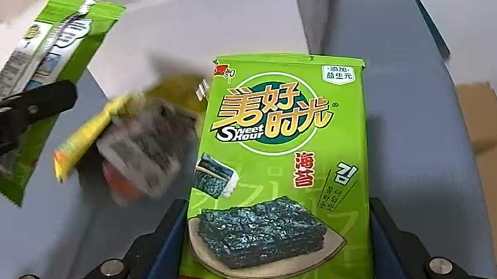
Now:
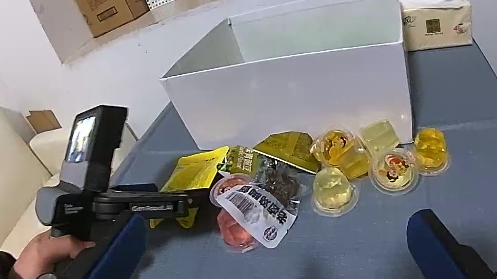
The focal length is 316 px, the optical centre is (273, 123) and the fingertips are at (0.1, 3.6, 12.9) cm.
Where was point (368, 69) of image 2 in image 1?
[260, 6]
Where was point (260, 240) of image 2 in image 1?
[144, 189]
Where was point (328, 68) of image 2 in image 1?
[223, 5]
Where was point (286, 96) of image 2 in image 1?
[189, 36]
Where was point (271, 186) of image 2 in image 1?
[155, 132]
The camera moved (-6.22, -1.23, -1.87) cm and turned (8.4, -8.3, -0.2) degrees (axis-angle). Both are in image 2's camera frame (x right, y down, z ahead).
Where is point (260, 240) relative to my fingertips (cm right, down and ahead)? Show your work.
Match in image 1: (144, 189)
Lens distortion: too large to triangulate
Depth by eye: about 27.3 cm
Right of the camera: about -1.2 cm
Down from the camera: about 10.6 cm
From the fingertips = (right, down, depth) - fingertips = (-1.2, 10.6, 27.3) - (0.1, 3.6, 12.9) = (-1.3, 7.0, 14.4) cm
Between the fingers? no
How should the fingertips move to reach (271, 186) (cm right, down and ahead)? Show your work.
Match in image 1: (155, 132)
Lens distortion: small
With the camera's turn undone = (155, 132) rotated by (-8.4, 8.3, 0.2) degrees = (203, 177)
Parallax in x = 203 - 271 = -68 px
Pixels from centre = 203 - 273 = -70 px
Depth = (focal length * move right - pixels from centre * move ahead) / parallax = (316 * (-6.22) - (-70) * (-1.87)) / (-68) = (-1965.52 - 130.9) / (-68) = -2096.42 / (-68) = 30.8 cm
Right of the camera = (x - centre x) * depth / focal length = (271 - 273) * 30.8 / 316 = -0.2 cm
Down from the camera = (y - centre y) * depth / focal length = (186 - 123) * 30.8 / 316 = 6.1 cm
From the fingertips = (right, down, depth) - fingertips = (-0.2, 6.1, 30.8) - (0.1, 3.6, 12.9) = (-0.3, 2.5, 17.9) cm
Between the fingers? no
